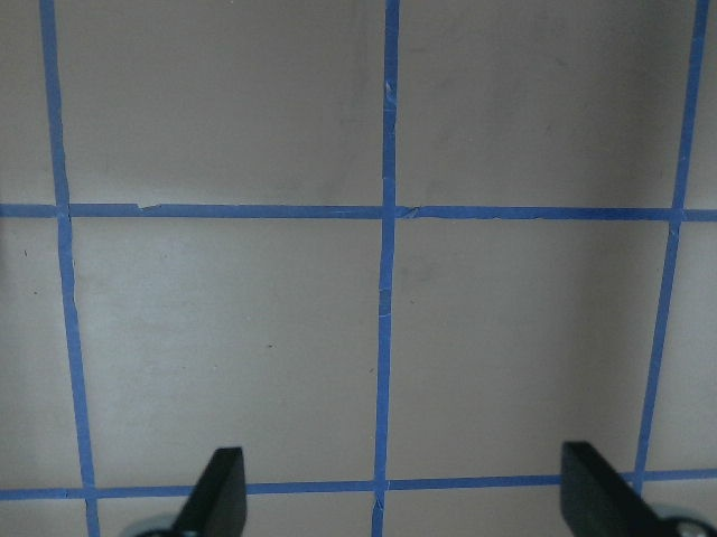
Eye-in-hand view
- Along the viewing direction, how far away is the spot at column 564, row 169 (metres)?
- 0.413 m
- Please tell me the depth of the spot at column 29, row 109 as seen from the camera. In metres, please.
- 0.374 m
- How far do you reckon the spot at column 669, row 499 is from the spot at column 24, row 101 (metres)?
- 0.639 m
